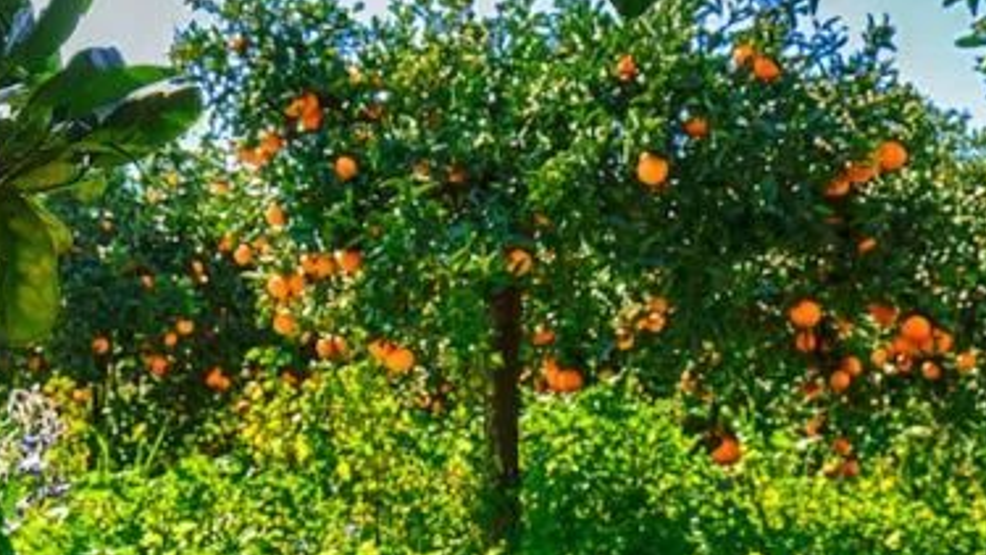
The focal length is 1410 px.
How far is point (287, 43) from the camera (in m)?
3.488
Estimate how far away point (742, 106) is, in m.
2.935
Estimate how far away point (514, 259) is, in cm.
293.2
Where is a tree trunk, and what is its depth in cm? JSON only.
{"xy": [503, 411], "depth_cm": 325.1}
